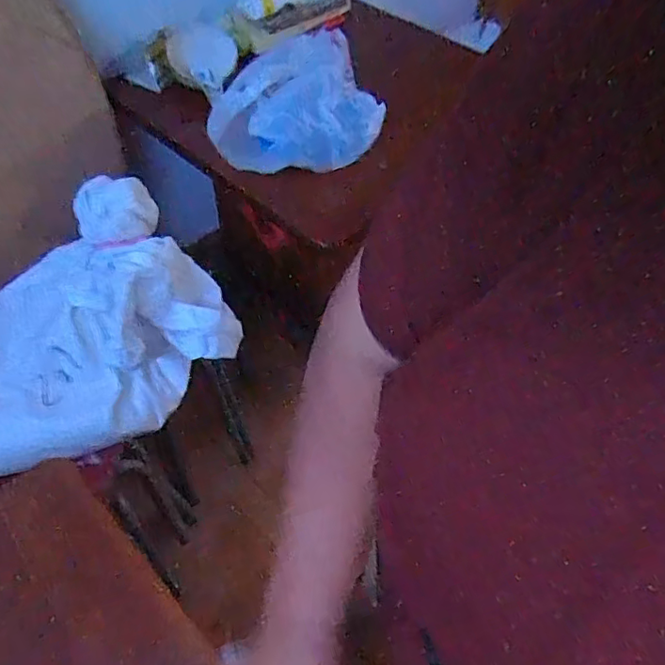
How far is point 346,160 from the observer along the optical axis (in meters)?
0.965

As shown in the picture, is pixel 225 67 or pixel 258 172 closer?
pixel 258 172

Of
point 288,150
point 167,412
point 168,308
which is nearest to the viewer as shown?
point 168,308

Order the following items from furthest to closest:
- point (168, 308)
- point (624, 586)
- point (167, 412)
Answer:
1. point (167, 412)
2. point (168, 308)
3. point (624, 586)

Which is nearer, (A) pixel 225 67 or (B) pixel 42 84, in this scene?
(B) pixel 42 84

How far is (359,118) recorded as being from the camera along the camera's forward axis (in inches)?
36.81

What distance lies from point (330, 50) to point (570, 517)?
0.835m

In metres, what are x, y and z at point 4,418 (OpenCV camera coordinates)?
(-0.427, 0.111, 0.708)

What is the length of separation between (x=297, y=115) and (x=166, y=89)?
15.73 inches

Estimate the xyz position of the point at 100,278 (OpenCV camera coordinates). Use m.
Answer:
(-0.301, -0.069, 0.717)

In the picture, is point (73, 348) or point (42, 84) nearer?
point (73, 348)

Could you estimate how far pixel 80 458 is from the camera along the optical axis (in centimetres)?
74.4

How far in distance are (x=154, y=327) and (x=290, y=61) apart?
49.0 centimetres

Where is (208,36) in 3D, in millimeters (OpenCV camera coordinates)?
(-232, -551, 1061)

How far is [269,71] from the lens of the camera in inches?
33.89

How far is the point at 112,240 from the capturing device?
72.4 cm

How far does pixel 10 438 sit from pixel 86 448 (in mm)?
92

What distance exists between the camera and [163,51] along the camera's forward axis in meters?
1.008

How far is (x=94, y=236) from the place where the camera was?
721 millimetres

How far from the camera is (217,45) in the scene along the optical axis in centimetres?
109.9

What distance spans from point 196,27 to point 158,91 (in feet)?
0.475

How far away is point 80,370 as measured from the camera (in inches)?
28.81

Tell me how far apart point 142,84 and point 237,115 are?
33.1cm
